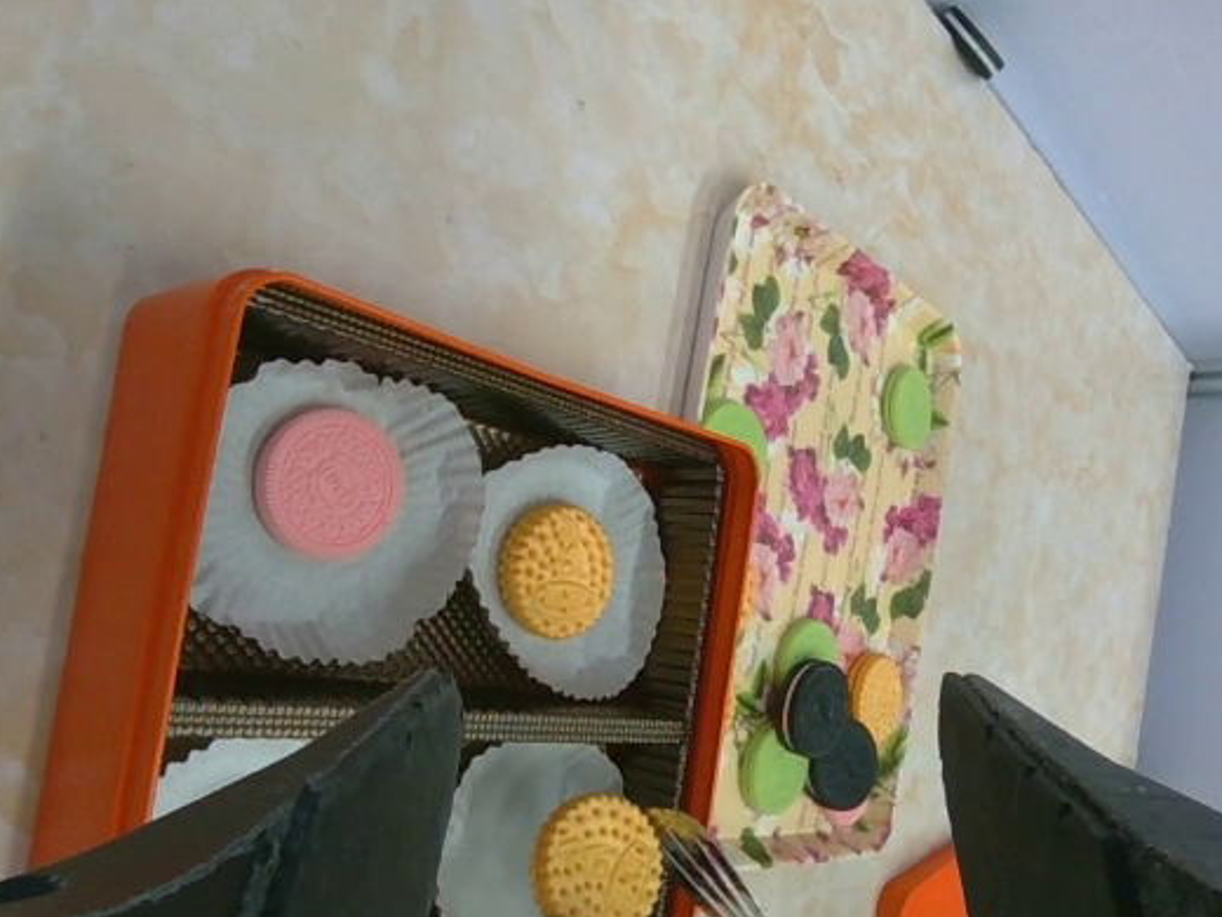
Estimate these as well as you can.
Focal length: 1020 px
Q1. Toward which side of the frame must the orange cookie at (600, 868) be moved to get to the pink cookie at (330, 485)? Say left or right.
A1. left

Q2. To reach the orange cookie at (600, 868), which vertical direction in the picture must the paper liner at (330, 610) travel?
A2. down

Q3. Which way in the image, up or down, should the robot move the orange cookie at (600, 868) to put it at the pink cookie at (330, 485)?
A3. up

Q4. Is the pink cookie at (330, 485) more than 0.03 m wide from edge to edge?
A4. yes

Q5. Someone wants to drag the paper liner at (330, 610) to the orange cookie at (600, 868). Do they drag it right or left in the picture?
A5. right

